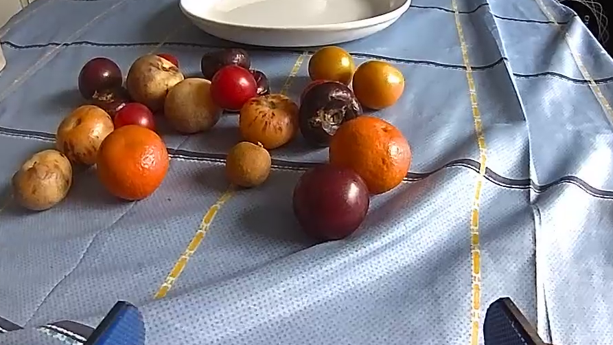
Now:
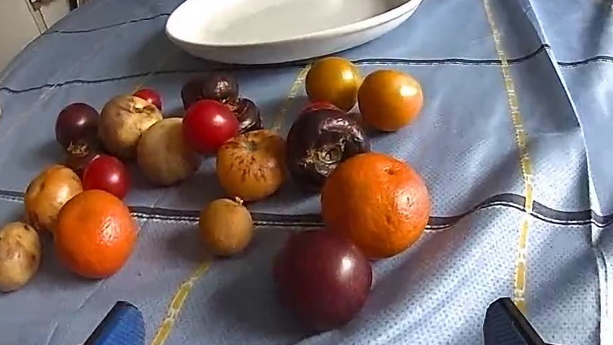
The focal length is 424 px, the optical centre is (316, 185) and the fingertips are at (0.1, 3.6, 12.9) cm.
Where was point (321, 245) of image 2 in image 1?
[334, 175]
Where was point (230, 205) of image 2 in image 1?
[254, 147]
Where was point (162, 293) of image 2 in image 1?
[191, 213]
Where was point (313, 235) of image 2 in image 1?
[329, 166]
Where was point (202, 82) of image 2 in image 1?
[220, 53]
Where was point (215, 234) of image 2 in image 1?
[243, 166]
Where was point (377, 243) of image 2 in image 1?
[373, 179]
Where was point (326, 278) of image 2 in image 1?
[337, 198]
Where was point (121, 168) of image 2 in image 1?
[149, 115]
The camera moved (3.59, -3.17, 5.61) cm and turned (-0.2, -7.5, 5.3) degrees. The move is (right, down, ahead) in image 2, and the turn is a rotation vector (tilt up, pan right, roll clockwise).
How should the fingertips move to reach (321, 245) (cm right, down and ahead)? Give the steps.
Same point in image 1: (334, 175)
Lens distortion: small
Without the rotation = (334, 175) rotated by (0.2, 7.5, -5.3) degrees = (389, 169)
Disparity in y = 169 - 245 = -76 px
Pixels from centre = 169 - 185 = -16 px
Depth = (focal length * move down - pixels from centre * move ahead) / disparity = (424 * (-3.17) - (-16) * 5.61) / (-76) = (-1344.08 - (-89.76)) / (-76) = -1254.32 / (-76) = 16.5 cm
Right of the camera = (x - centre x) * depth / focal length = (321 - 316) * 16.5 / 424 = 0.2 cm
Down from the camera = (y - centre y) * depth / focal length = (245 - 185) * 16.5 / 424 = 2.3 cm
Offset = (right, down, depth) - fingertips = (0.2, 2.3, 16.5) - (0.1, 3.6, 12.9) = (0.1, -1.3, 3.6) cm
Between the fingers? no
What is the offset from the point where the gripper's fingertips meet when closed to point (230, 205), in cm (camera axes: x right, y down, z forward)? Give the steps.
Same point in image 1: (254, 147)
Lens distortion: small
Without the rotation = (254, 147) rotated by (0.2, 7.5, -5.3) degrees = (307, 149)
Disparity in x = 307 - 230 = 77 px
Pixels from centre = 307 - 316 = -9 px
Depth = (focal length * move right - pixels from centre * move ahead) / disparity = (424 * 3.59 - (-9) * 5.61) / 77 = (1522.16 - (-50.49)) / 77 = 1572.65 / 77 = 20.4 cm
Right of the camera = (x - centre x) * depth / focal length = (230 - 316) * 20.4 / 424 = -4.1 cm
Down from the camera = (y - centre y) * depth / focal length = (205 - 185) * 20.4 / 424 = 1.0 cm
Offset = (right, down, depth) - fingertips = (-4.1, 1.0, 20.4) - (0.1, 3.6, 12.9) = (-4.2, -2.6, 7.5) cm
Between the fingers? no
